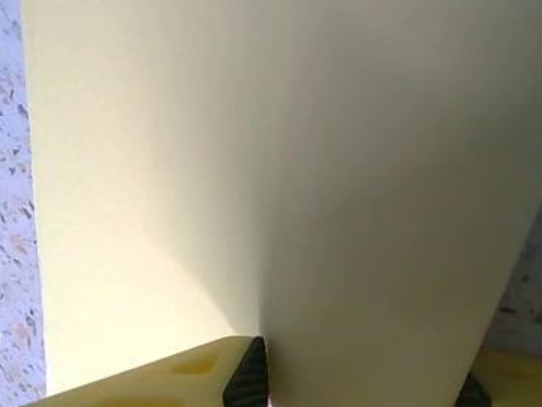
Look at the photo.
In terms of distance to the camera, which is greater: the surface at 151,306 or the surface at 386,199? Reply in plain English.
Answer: It's the surface at 151,306.
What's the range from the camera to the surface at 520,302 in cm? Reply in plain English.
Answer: Looks like 7.8 cm.
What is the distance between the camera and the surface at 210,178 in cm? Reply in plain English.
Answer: About 9.5 cm.
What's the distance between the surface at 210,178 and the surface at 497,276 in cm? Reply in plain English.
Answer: Just about 4.6 cm.
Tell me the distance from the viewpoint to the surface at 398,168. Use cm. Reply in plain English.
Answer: About 7.6 cm.
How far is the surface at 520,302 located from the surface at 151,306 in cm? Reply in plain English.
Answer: Roughly 6.9 cm in a straight line.
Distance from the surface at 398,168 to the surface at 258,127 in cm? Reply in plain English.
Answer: It comes to 2.2 cm.
